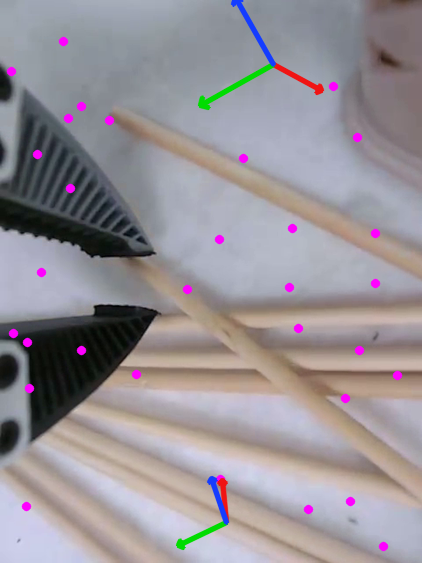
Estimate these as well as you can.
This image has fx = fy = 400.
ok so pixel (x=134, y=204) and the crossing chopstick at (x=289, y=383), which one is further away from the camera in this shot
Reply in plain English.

Pixel (x=134, y=204), by depth.

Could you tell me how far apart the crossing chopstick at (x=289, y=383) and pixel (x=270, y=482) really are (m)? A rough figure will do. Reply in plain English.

approx 0.03 metres

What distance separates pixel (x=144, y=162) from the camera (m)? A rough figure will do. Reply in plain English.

Depth: 0.13 metres.

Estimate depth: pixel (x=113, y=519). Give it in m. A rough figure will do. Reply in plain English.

Roughly 0.13 metres.

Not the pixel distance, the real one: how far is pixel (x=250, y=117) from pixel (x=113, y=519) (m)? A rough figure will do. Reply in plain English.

About 0.13 metres, straight-line.

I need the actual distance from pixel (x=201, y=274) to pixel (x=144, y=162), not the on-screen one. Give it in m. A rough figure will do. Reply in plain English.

0.04 metres

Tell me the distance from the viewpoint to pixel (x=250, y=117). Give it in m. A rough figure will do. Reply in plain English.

Estimated at 0.12 metres.

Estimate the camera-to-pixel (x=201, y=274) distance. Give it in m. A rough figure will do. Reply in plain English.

It's 0.12 metres away.

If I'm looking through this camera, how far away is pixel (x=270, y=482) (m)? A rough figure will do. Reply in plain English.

Roughly 0.11 metres.

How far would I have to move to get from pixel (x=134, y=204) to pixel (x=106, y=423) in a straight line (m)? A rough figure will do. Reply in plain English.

Best guess: 0.07 metres.

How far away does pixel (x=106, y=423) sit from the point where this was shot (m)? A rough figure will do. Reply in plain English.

Close to 0.13 metres.

